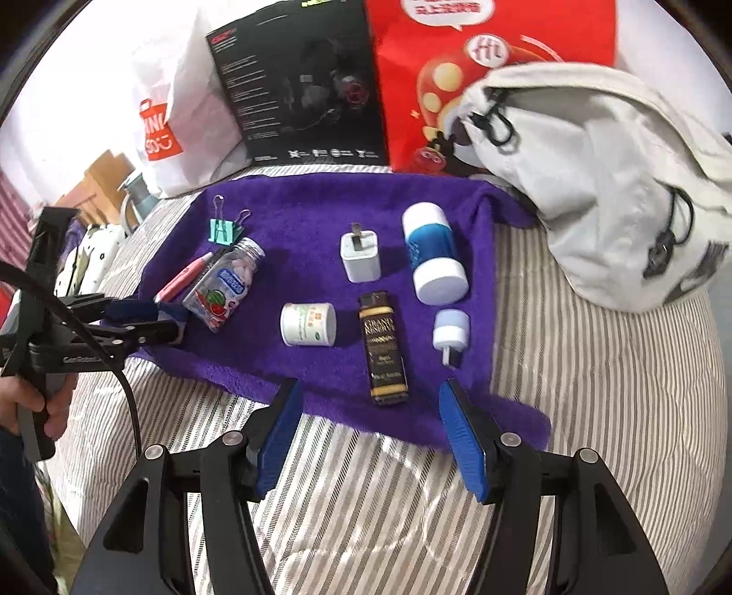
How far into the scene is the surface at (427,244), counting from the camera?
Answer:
188 millimeters
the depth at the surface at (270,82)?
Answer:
236 millimeters
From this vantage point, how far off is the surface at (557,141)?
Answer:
132 millimeters
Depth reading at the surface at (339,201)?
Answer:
265 millimeters
